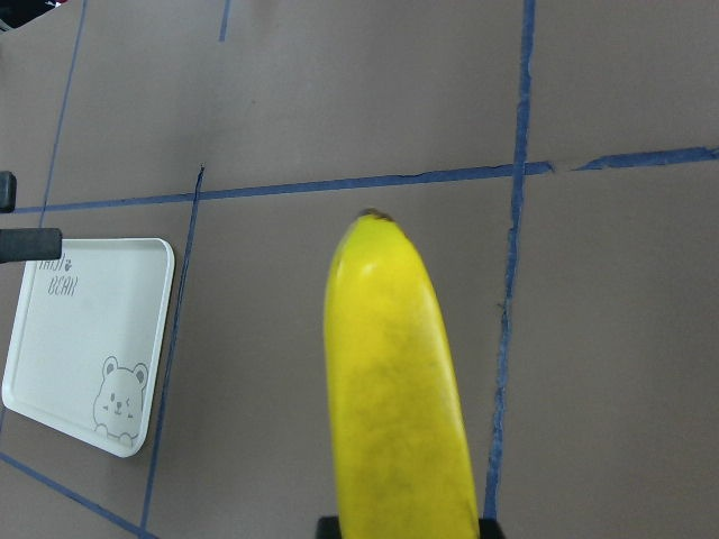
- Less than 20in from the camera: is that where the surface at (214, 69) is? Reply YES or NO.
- NO
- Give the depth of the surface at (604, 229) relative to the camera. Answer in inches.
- It's about 14.6in away.
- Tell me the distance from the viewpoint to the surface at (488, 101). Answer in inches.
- 17.3in or so.
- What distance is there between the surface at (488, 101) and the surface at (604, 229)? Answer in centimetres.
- Best guess: 14.9cm.
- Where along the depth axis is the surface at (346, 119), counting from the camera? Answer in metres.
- It's roughly 0.526m from the lens.
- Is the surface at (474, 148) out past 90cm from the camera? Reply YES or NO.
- NO
